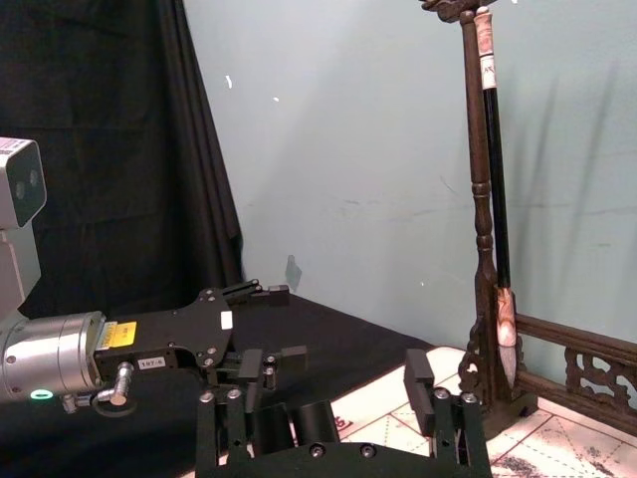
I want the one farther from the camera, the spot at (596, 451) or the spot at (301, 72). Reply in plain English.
That would be the spot at (301, 72).
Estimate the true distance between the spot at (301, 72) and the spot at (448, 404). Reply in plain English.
Just about 57.2 cm.
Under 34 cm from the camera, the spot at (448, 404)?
Yes.
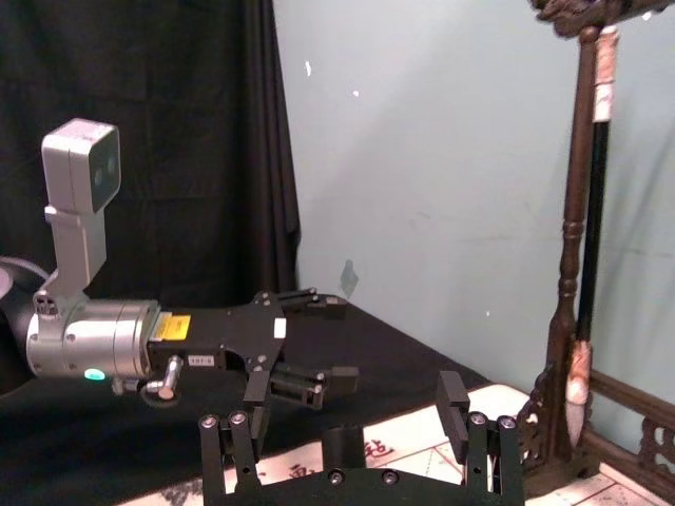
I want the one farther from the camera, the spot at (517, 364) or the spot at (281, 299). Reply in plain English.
That would be the spot at (517, 364).
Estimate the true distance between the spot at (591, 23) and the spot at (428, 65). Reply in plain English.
Just about 29.4 cm.
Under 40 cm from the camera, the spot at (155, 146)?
No.
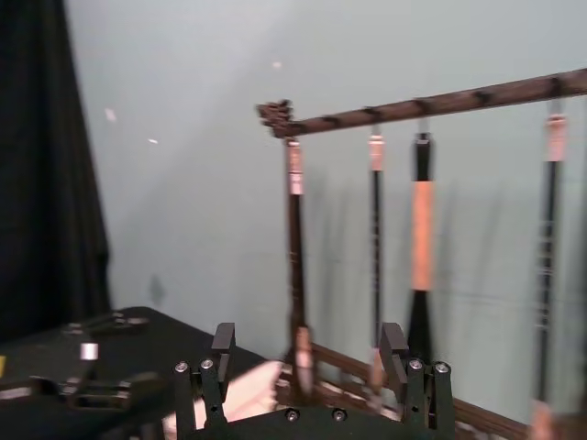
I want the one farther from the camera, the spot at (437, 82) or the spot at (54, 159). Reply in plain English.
That would be the spot at (54, 159).
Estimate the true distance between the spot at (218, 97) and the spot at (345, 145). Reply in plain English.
Just about 29.9 cm.
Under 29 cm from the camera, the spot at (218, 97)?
No.
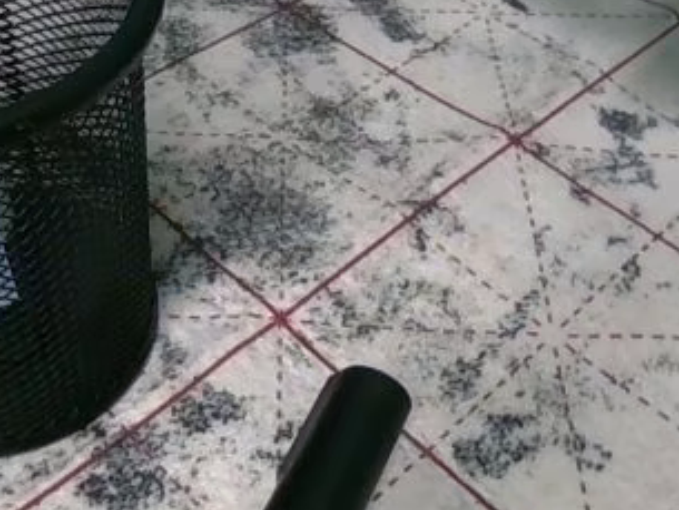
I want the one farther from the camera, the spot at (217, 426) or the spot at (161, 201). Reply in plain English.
That would be the spot at (161, 201).
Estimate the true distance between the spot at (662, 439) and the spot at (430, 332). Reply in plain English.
Just about 6.0 cm.
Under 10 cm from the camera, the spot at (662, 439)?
No.
